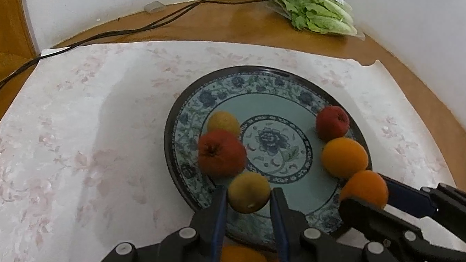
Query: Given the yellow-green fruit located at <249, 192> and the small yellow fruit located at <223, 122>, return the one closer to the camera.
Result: The yellow-green fruit
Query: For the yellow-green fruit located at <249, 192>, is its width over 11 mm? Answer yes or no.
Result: Yes
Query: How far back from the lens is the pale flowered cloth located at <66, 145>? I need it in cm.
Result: Roughly 13.2 cm
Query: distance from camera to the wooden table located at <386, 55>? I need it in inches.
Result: Roughly 17.5 in
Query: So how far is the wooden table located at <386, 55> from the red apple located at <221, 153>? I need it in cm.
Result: Roughly 55.8 cm
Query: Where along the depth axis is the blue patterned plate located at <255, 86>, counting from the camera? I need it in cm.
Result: Roughly 20.7 cm
